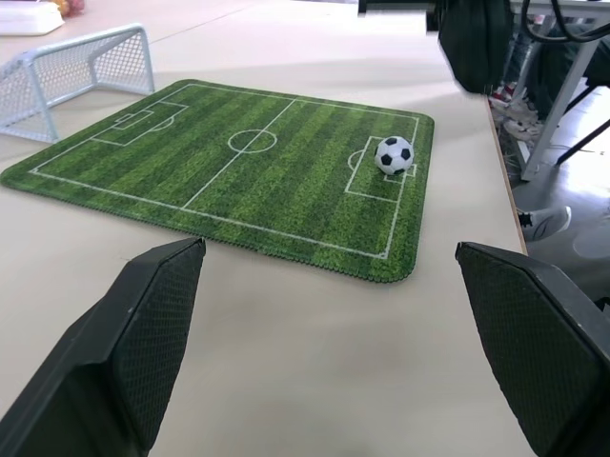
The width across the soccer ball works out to two centimetres.
